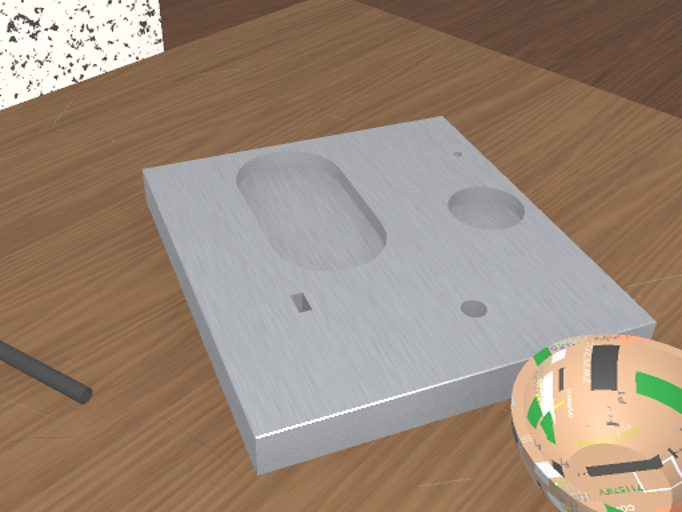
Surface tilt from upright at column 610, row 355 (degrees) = 15 deg
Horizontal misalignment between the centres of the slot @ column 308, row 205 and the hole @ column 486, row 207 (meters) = 0.084 m
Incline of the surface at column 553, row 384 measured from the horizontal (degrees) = 64 deg
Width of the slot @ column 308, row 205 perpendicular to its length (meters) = 0.053 m
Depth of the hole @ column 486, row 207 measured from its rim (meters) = 0.008 m
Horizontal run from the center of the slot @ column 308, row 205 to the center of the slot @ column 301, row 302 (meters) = 0.070 m
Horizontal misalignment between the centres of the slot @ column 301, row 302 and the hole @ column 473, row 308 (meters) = 0.070 m
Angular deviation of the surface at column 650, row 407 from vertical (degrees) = 37 deg
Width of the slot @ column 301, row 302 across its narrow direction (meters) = 0.005 m
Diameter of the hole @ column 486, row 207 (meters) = 0.036 m
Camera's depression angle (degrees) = 37 deg
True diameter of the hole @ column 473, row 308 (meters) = 0.011 m
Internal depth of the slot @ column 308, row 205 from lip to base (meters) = 0.008 m
